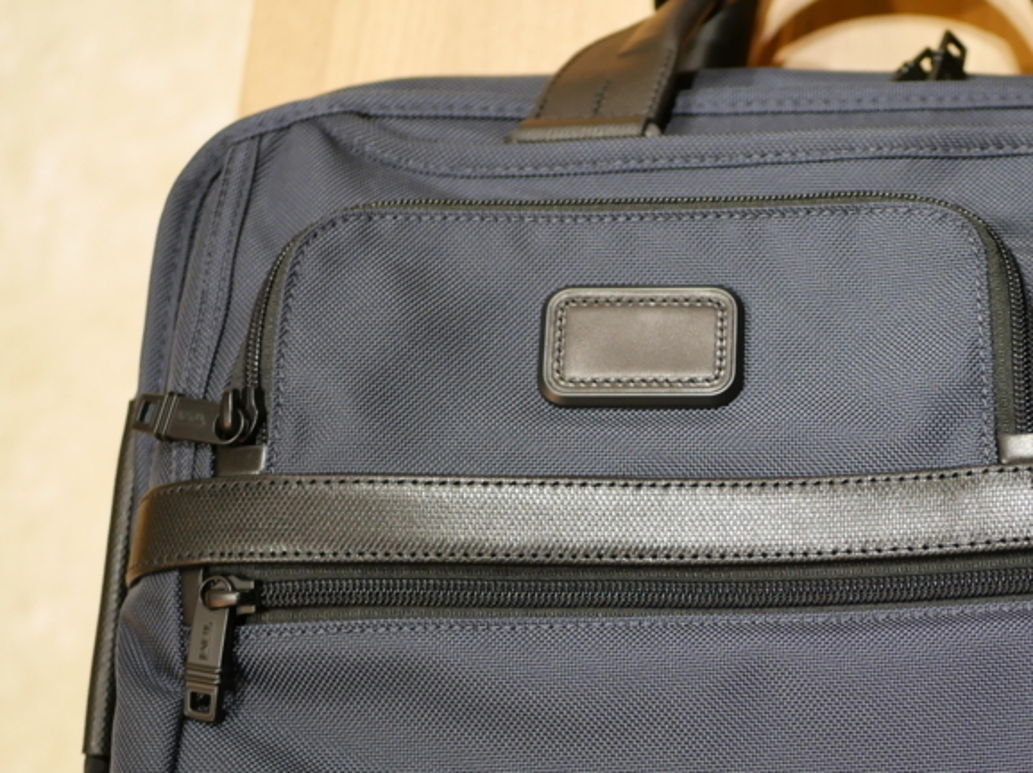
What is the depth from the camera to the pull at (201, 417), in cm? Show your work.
Edge pixels: (127, 423), (260, 414)
Real size across the line of sight ≈ 3.8 cm
Size in the image = sqrt((260 - 127)^2 + (423 - 414)^2) = 133 px
Focal length ≈ 2640 px
Distance from the camera = focal length * real size / size in the image = 2640 * 3.8 / 133 = 75.4 cm
